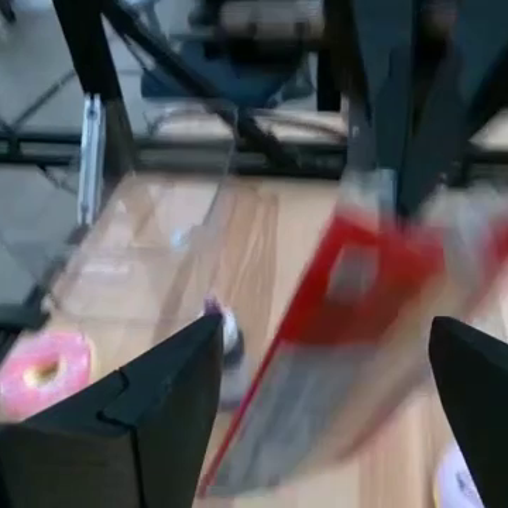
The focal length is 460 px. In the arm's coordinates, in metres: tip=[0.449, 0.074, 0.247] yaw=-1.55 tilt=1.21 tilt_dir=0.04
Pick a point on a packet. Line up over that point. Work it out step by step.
Packet: at (363, 302)
Where the gripper would land: below the image
Offset right in the image ≈ 0.011 m
Offset up in the image ≈ 0.021 m
Image right, in the arm's axes = (cos(yaw), sin(yaw)) = (cos(-1.55), sin(-1.55)) = (0.021, -1.000)
Image up, in the arm's axes = (-sin(yaw), cos(yaw)) = (1.000, 0.021)
Move = offset right × image right + offset up × image up = 0.011 × (0.021, -1.000) + 0.021 × (1.000, 0.021) = (0.021, -0.011) m
New position = tip + move = (0.449, 0.074) + (0.021, -0.011) = (0.470, 0.063) m
Distance to move = √(0.021² + (-0.011)²) = 0.024 m
Lined up before the move (within 0.02 m)? 0.024 ≥ 0.02, so no
